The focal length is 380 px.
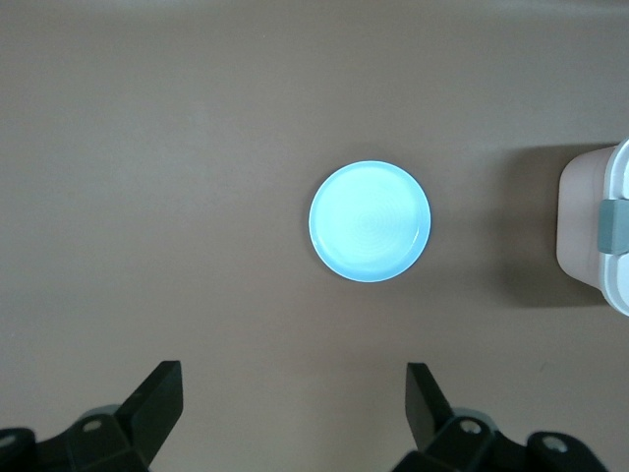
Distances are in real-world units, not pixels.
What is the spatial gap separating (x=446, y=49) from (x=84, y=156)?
58.0 centimetres

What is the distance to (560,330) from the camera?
625mm

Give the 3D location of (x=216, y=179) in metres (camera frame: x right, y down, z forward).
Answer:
(-0.157, -0.095, 0.593)

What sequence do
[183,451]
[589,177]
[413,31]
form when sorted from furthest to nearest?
1. [183,451]
2. [413,31]
3. [589,177]

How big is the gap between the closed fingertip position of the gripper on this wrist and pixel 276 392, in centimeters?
51.6

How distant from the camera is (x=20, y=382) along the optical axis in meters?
0.635

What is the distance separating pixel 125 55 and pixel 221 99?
0.158m

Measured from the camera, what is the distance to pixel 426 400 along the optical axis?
4.78 inches

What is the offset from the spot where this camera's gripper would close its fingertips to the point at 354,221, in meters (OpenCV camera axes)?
(0.068, -0.091, 0.433)

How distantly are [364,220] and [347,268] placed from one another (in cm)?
8.0

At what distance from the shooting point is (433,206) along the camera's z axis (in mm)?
599

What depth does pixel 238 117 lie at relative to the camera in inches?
22.88

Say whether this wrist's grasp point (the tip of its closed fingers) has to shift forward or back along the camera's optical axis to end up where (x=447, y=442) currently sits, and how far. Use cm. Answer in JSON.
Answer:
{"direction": "back", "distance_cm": 6.5}

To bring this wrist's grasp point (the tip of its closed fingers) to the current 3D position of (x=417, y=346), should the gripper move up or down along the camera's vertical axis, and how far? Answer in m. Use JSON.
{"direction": "down", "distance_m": 0.114}

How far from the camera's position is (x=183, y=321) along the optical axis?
2.041 feet

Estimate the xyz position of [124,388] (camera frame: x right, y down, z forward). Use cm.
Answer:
(-32.6, 25.1, 63.7)

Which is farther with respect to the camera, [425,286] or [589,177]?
[425,286]

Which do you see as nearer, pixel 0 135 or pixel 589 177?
pixel 589 177

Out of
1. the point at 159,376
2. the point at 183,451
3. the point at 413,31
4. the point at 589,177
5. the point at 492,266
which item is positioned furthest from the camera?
the point at 183,451

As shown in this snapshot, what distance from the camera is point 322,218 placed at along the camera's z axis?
1.954 ft

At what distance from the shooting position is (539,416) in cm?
64.5

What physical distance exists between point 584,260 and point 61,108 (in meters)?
0.795

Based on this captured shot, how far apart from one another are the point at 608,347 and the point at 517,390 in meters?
0.166

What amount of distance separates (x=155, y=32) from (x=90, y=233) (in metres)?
0.325

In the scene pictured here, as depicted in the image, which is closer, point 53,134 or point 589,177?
point 589,177

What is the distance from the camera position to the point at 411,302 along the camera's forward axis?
0.619m

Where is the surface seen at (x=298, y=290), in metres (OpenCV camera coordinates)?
(-0.031, 0.081, 0.616)
